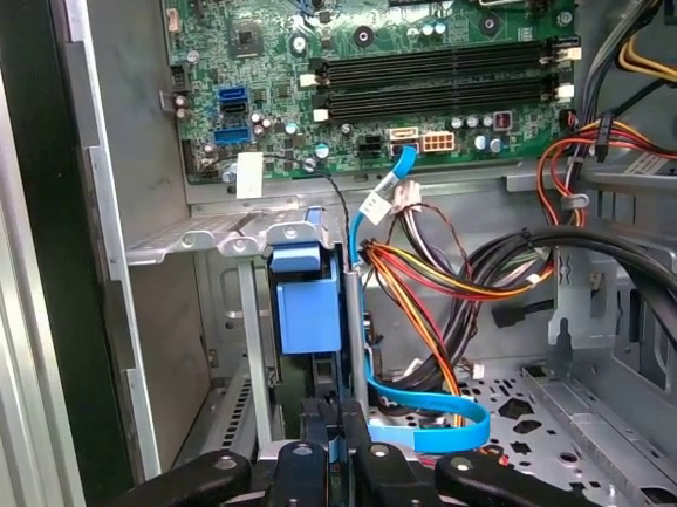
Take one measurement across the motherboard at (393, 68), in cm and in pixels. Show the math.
Actual size ≈ 23.5 cm
Opposite edges: (171, 68), (570, 68)
Size in the image = 570 - 171 = 399 px
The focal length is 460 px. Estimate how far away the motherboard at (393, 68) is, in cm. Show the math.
Distance from the camera = focal length * actual size / size in the image = 460 * 23.5 / 399 = 27.1 cm
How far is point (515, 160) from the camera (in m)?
0.30
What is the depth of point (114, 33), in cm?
21.9
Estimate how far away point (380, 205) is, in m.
0.25
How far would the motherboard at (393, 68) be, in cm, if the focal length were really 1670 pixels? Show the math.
Distance from the camera = focal length * actual size / size in the image = 1670 * 23.5 / 399 = 98.4 cm
